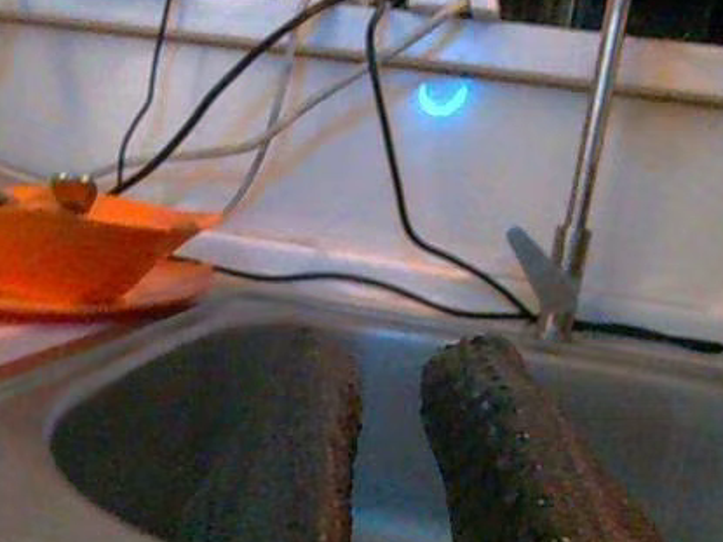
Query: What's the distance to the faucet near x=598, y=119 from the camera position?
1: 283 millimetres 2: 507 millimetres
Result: 2
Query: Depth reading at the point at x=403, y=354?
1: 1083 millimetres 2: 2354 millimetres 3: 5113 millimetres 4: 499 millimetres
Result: 4
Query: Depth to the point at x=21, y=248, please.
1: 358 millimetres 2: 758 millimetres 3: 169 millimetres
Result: 1
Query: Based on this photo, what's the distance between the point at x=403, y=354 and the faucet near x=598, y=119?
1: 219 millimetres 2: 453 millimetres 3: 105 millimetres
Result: 1
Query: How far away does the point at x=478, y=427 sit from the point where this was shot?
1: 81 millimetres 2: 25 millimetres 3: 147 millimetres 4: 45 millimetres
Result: 1
